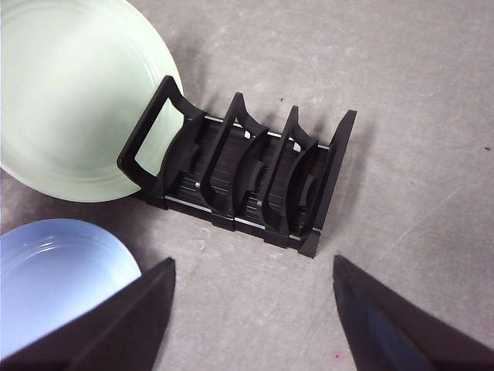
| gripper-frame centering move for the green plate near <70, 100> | 17 cm to the left and 3 cm up |
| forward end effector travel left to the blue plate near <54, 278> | 18 cm |
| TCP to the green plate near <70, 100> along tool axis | 23 cm |
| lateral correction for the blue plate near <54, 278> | left |
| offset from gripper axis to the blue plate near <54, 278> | 19 cm to the left and 13 cm down |
